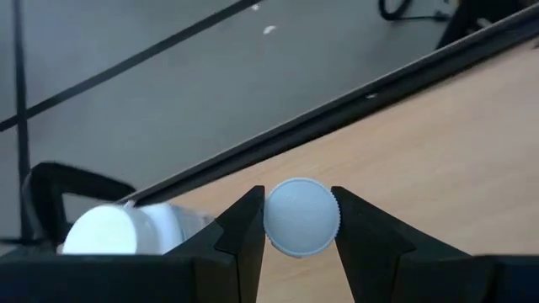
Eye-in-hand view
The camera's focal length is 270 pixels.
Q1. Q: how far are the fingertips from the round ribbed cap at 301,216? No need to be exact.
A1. Distance is 2 centimeters.

